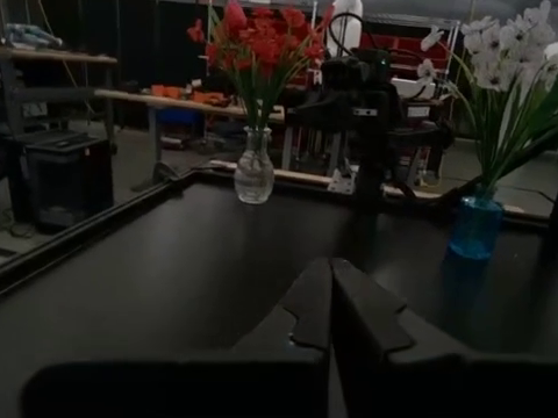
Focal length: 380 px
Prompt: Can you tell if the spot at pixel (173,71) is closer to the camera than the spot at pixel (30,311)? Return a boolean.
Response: false

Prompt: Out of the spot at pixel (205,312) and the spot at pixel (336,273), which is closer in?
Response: the spot at pixel (336,273)

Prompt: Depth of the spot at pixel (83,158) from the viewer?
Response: 2.276 metres

